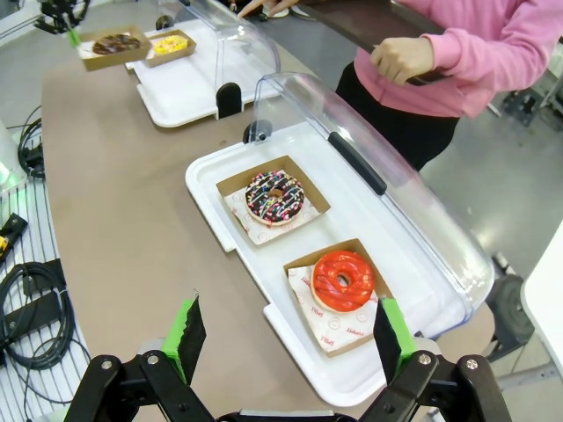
The red donut @ (x=343, y=280) — how wide is it in reality? Report lengths in inches. Answer in JSON. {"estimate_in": 4}
The sprinkled donut @ (x=274, y=193) — how wide is it in reality? Report lengths in inches. Answer in JSON. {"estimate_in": 4}
what is distance of the sprinkled donut @ (x=274, y=193) to the camera
Report lengths in inches. Answer in JSON. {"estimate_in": 20}
